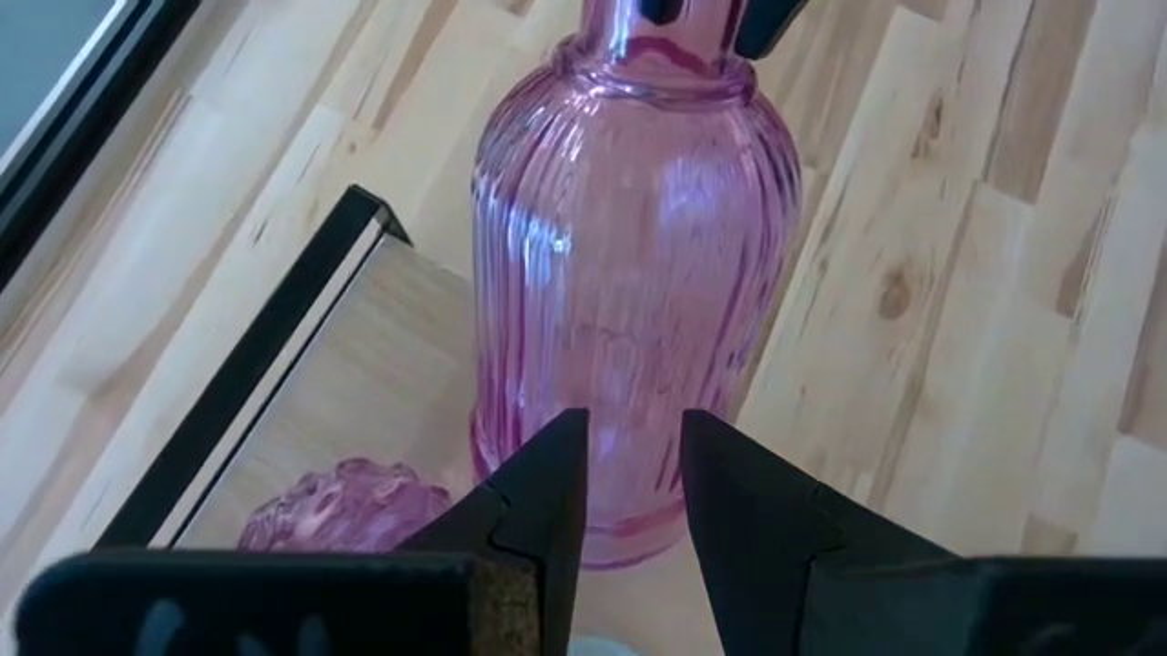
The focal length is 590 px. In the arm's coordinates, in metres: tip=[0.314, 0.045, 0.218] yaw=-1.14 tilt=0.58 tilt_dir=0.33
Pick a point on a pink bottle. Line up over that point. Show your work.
Pink bottle: at (639, 166)
Going straight down, the gripper lands at: (582, 460)
Gap right in the image ≈ -0.003 m
Gap up in the image ≈ 0.041 m
Image right, in the arm's axes = (cos(yaw), sin(yaw)) = (cos(-1.14), sin(-1.14)) = (0.418, -0.909)
Image up, in the arm's axes = (-sin(yaw), cos(yaw)) = (0.909, 0.418)
Move = gap right × image right + gap up × image up = -0.003 × (0.418, -0.909) + 0.041 × (0.909, 0.418) = (0.036, 0.020) m
Goal = tip + move = (0.314, 0.045) + (0.036, 0.020) = (0.350, 0.065) m
Length of the move = √(0.036² + 0.020²) = 0.041 m
Lined up to begin with (within 0.02 m)? 0.041 ≥ 0.02, so no
